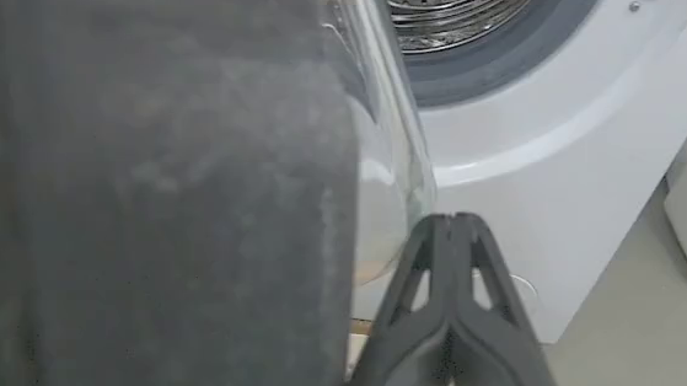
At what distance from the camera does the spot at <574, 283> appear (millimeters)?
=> Around 645 mm.
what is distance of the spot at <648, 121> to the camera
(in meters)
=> Roughly 0.501 m from the viewpoint.
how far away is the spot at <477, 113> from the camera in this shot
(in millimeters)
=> About 540 mm.
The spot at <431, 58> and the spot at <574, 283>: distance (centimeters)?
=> That's roughly 30.6 cm.
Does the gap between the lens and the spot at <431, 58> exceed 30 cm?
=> Yep
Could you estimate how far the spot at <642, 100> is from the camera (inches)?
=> I'd say 19.4 in.
